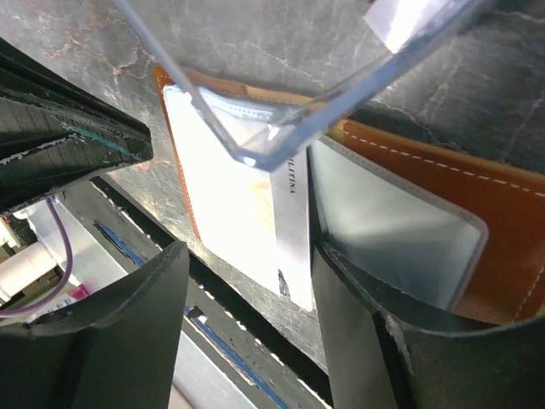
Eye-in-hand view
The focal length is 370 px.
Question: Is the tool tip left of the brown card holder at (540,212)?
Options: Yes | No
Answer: Yes

